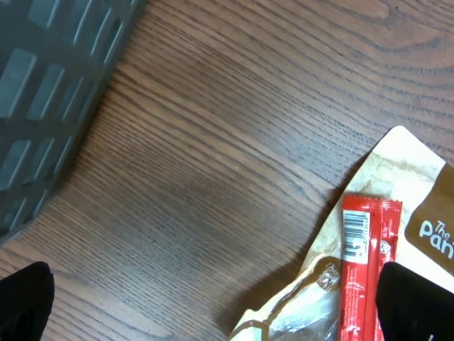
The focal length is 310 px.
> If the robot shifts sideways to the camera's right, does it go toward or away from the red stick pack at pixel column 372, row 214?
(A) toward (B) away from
A
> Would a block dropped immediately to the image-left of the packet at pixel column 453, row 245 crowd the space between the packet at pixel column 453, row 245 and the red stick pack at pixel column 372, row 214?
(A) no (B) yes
B
